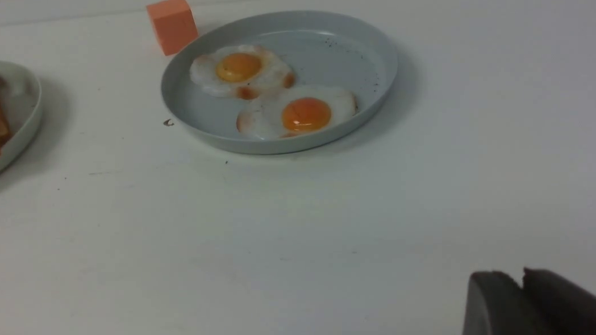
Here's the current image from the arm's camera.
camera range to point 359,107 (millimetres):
390
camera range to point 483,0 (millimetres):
501
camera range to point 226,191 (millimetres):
341
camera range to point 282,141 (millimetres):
347
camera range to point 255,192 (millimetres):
338
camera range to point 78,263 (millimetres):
309
